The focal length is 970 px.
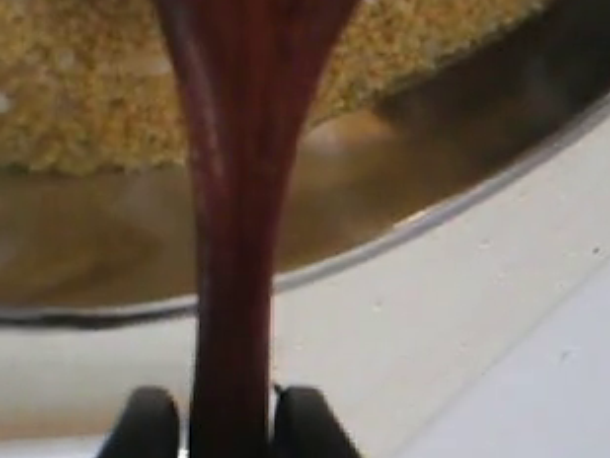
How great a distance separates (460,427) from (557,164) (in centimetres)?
17.2

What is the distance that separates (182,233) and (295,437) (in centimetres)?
3.7

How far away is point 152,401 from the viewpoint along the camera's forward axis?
0.111 m

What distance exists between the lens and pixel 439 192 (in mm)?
138

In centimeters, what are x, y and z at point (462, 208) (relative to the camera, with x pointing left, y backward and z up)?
(-2.2, -13.9, 0.3)

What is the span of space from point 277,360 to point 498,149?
0.189 metres

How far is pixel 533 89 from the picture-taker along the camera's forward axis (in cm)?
13.9

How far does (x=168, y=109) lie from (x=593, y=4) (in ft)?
0.196

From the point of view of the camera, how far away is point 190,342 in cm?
27.9

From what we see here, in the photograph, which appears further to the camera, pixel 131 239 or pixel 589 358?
pixel 589 358

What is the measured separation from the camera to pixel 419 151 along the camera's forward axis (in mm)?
140

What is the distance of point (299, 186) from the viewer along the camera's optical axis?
0.453 feet

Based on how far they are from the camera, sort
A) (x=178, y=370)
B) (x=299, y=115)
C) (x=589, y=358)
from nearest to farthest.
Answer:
(x=299, y=115)
(x=178, y=370)
(x=589, y=358)

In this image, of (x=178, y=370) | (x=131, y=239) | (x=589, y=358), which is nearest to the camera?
(x=131, y=239)

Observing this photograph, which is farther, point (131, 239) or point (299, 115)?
point (131, 239)

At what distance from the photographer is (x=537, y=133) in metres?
0.138

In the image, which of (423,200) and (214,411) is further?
(423,200)

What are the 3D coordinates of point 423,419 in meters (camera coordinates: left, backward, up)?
(-0.052, -0.439, -0.084)

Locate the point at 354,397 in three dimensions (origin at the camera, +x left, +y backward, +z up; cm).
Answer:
(-1.9, -37.7, -6.4)

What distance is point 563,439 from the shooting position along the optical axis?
0.399 metres

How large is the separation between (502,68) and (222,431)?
6.9 centimetres

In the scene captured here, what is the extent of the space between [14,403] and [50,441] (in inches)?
1.03

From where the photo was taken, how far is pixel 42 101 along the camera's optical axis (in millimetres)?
113
